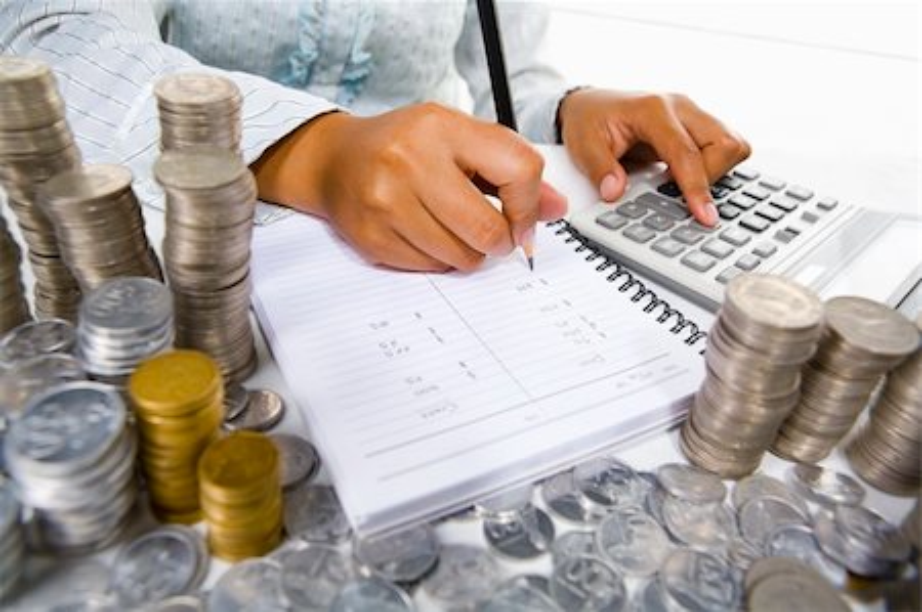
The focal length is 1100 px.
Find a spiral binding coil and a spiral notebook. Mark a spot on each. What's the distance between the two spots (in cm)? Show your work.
Spiral binding coil: at (632, 285), depth ≈ 40.9 cm
Spiral notebook: at (466, 367), depth ≈ 36.0 cm
Offset in the image plane ≈ 6.8 cm
Depth offset = 40.9 - 36.0 = 4.9 cm
Distance = √(offset in the image plane² + depth offset²) = √(6.8² + 4.9²) = 8.4 cm
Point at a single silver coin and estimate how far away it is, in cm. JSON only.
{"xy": [158, 565], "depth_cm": 30.0}
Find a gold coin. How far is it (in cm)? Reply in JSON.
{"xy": [175, 383], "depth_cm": 29.6}
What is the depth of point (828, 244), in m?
0.46
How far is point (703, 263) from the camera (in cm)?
42.4
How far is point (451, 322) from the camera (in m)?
0.38
